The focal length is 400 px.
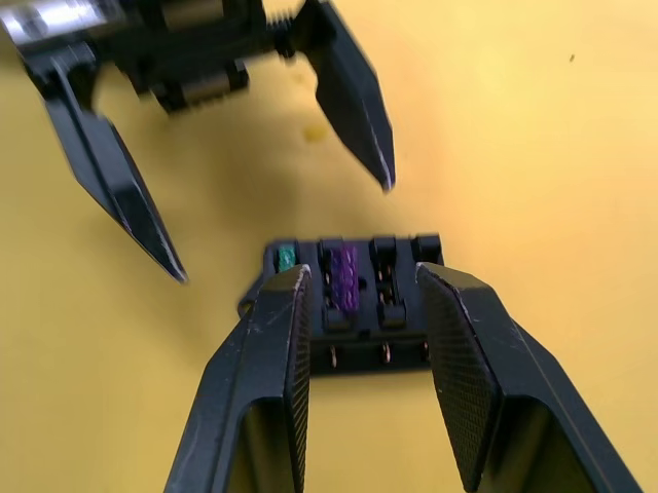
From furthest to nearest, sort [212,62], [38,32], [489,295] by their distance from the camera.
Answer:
1. [212,62]
2. [38,32]
3. [489,295]

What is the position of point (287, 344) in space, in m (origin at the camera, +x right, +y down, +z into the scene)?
(-0.007, 0.017, 0.066)

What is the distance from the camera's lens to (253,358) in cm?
6.4

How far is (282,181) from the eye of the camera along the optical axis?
0.171m

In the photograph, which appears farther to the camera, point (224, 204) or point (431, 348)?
point (224, 204)

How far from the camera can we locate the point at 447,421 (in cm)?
8.1

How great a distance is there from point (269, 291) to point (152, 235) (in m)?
0.059

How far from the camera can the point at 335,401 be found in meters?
0.133

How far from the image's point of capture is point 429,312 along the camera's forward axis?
0.093 metres

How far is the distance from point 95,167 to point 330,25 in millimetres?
92

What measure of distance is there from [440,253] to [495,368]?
0.282 feet

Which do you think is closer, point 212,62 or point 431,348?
point 431,348

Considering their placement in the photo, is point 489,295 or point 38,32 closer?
point 489,295

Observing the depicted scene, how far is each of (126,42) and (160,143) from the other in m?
0.051

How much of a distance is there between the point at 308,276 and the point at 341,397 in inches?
2.29

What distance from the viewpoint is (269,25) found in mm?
146

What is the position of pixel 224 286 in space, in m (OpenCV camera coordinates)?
(-0.039, 0.016, 0.150)

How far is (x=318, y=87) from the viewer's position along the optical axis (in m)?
0.161

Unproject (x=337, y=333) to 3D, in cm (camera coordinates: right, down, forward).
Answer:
(0.2, 3.0, 13.1)

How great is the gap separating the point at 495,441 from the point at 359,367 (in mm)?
77

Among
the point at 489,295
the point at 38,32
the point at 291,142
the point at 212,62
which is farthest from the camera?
the point at 291,142

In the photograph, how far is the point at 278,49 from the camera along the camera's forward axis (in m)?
0.155

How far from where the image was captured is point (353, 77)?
0.141 meters
